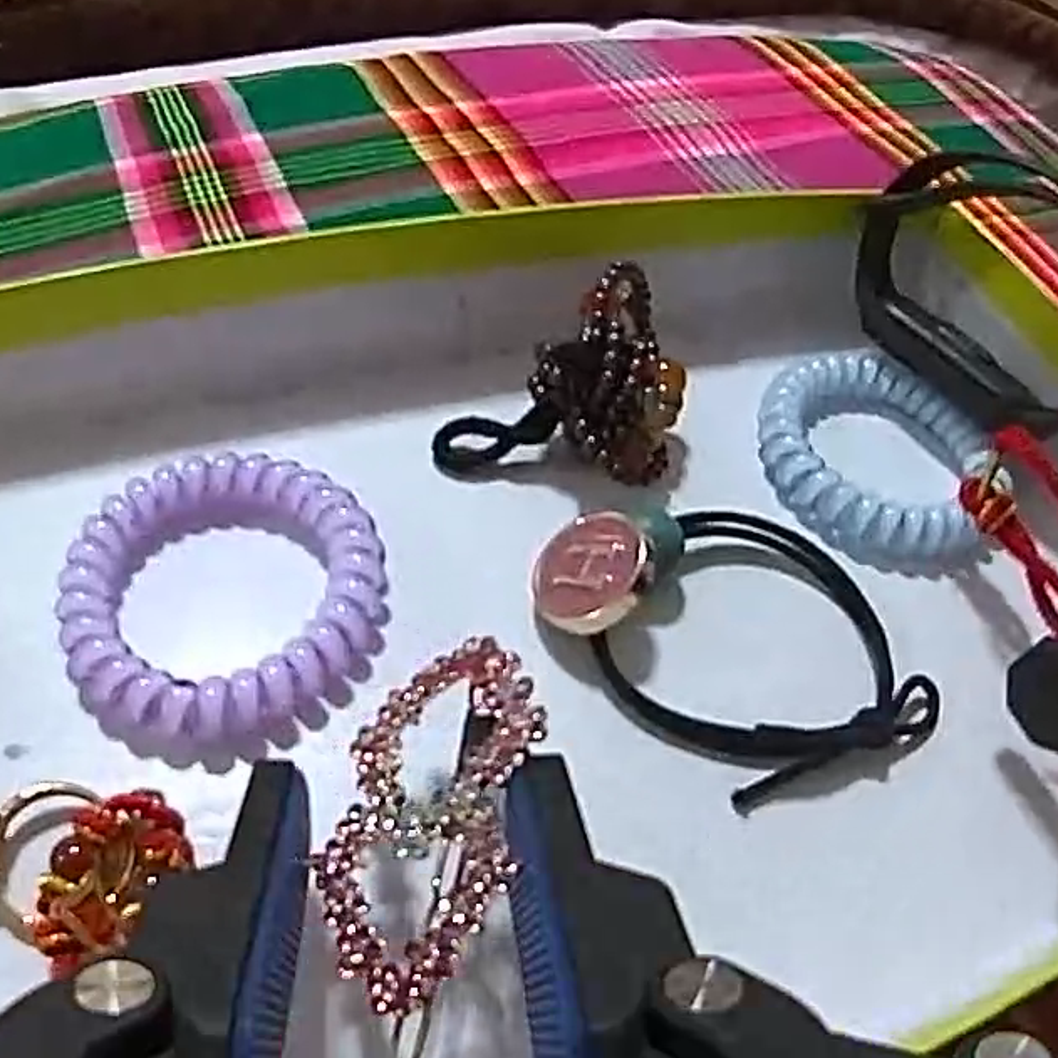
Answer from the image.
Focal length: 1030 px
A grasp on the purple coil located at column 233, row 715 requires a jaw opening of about 5 cm.
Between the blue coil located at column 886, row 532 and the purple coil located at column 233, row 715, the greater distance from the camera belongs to the blue coil.
